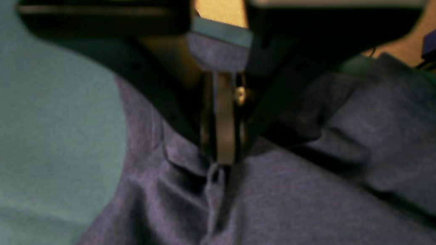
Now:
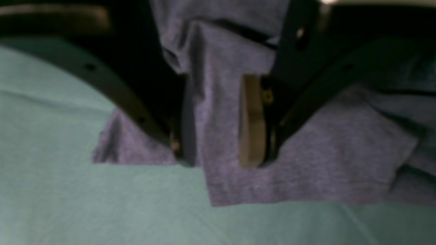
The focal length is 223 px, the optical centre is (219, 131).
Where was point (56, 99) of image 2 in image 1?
[11, 210]
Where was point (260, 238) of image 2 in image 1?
out of view
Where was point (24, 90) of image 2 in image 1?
out of view
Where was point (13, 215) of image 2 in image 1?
out of view
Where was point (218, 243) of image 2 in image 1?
out of view
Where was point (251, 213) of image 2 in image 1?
out of view
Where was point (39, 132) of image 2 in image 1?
out of view
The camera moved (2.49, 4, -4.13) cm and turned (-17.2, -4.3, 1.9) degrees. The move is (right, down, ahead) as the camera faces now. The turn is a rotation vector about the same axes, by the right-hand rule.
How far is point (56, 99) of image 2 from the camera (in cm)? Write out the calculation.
Same point in image 1: (11, 210)
Lens distortion: small
Without the rotation = (11, 210) rotated by (17.2, 4.3, -1.9) degrees = (52, 143)
Disparity in y = 143 - 99 = 44 px
Pixels from centre = 143 - 131 = 12 px
Depth = (focal length * move down - pixels from centre * move ahead) / disparity = (223 * 4 - 12 * (-4.13)) / 44 = (892 - (-49.56)) / 44 = 941.56 / 44 = 21.4 cm
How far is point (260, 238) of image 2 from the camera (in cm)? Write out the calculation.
Same point in image 1: out of view, so can't triangulate
Depth by eye: about 23.5 cm
